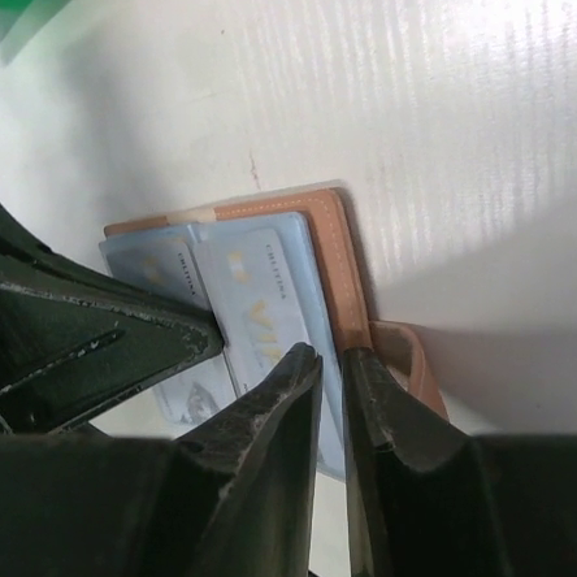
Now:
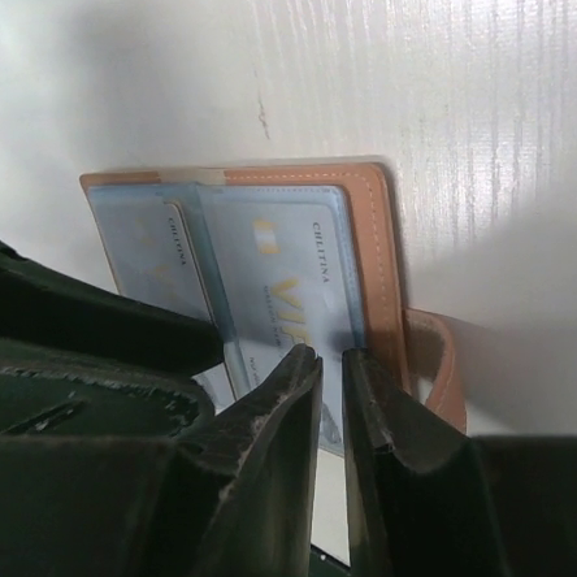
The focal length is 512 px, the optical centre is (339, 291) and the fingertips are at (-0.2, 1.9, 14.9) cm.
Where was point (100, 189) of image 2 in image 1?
[120, 236]
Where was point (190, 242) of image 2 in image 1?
[197, 274]
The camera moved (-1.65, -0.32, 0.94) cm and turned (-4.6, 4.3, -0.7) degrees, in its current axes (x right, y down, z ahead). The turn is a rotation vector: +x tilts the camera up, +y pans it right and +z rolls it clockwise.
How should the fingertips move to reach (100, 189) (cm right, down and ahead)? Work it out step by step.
Match in image 1: (120, 236)
Lens distortion: small
Without the rotation = (120, 236) rotated by (4.6, -4.3, 0.7) degrees = (71, 188)
Disparity in x = 71 - 100 = -29 px
Pixels from centre = 71 - 339 = -268 px
Depth = (focal length · move right - pixels from centre · move ahead) / disparity = (512 · (-1.65) - (-268) · 0.94) / (-29) = (-844.8 - (-251.92)) / (-29) = -592.88 / (-29) = 20.4 cm
Right of the camera = (x - centre x) · depth / focal length = (100 - 339) · 20.4 / 512 = -9.5 cm
Down from the camera = (y - centre y) · depth / focal length = (189 - 291) · 20.4 / 512 = -4.1 cm
Offset = (right, down, depth) - fingertips = (-9.5, -4.1, 20.4) - (-0.2, 1.9, 14.9) = (-9.3, -6.0, 5.5) cm
If I closed now, would that point be between the fingertips? no
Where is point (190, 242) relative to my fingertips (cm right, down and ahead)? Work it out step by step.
Match in image 1: (197, 274)
Lens distortion: small
Without the rotation = (197, 274) rotated by (4.6, -4.3, 0.7) degrees = (154, 230)
Disparity in x = 154 - 190 = -36 px
Pixels from centre = 154 - 339 = -185 px
Depth = (focal length · move right - pixels from centre · move ahead) / disparity = (512 · (-1.65) - (-185) · 0.94) / (-36) = (-844.8 - (-173.9)) / (-36) = -670.9 / (-36) = 18.6 cm
Right of the camera = (x - centre x) · depth / focal length = (190 - 339) · 18.6 / 512 = -5.4 cm
Down from the camera = (y - centre y) · depth / focal length = (242 - 291) · 18.6 / 512 = -1.8 cm
Offset = (right, down, depth) - fingertips = (-5.4, -1.8, 18.6) - (-0.2, 1.9, 14.9) = (-5.2, -3.7, 3.7) cm
If I closed now, would that point be between the fingertips? no
